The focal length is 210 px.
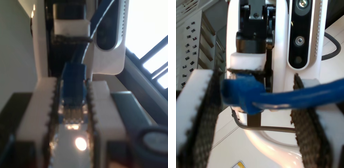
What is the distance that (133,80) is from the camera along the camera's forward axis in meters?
2.626

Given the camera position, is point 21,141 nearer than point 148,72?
Yes

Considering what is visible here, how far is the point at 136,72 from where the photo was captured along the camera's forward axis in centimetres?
261.3

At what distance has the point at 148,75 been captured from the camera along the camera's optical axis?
2.633 metres

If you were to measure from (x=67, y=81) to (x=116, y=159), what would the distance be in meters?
0.057

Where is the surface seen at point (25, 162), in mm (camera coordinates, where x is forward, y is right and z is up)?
(67, -19, -25)

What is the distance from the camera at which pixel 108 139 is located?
0.241 ft

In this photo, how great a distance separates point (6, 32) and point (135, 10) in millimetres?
1572

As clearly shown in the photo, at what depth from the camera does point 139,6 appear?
8.425 ft

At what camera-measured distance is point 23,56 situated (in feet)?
8.374

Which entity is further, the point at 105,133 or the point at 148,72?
the point at 148,72

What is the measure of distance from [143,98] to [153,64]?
1.396 feet

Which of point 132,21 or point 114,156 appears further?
point 132,21

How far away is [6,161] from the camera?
2.59 inches

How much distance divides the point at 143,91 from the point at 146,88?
5.1cm

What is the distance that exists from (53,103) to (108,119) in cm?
2.6

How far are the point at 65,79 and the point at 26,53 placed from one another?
8.413 ft

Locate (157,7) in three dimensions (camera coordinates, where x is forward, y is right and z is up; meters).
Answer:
(2.493, 0.834, 0.872)

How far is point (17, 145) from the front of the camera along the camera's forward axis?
71mm

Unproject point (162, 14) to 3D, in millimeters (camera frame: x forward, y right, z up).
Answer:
(2482, 890, 788)

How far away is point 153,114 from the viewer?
2604 millimetres
